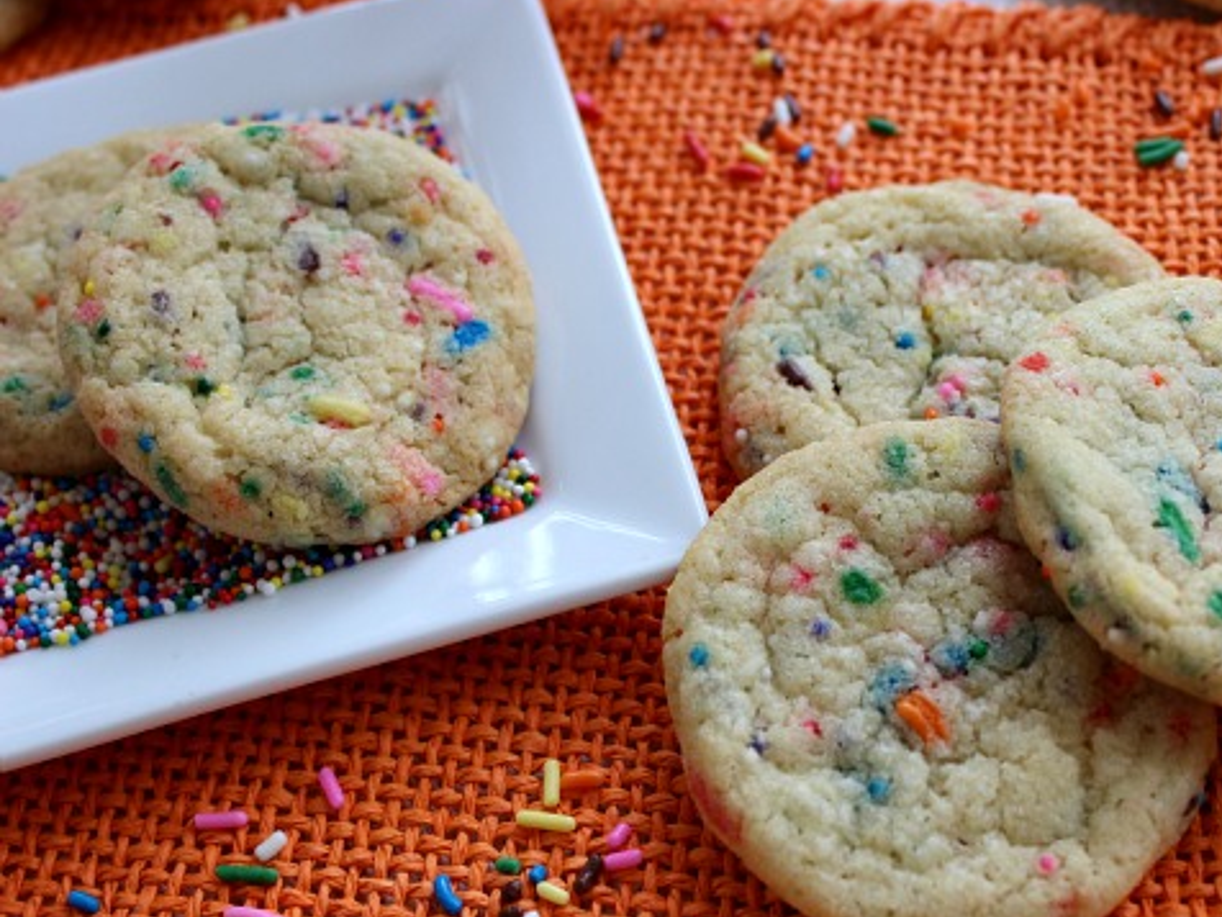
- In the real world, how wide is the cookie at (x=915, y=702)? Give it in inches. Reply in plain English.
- Looks like 2.7 in.
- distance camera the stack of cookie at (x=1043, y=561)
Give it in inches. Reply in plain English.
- About 11.1 in.
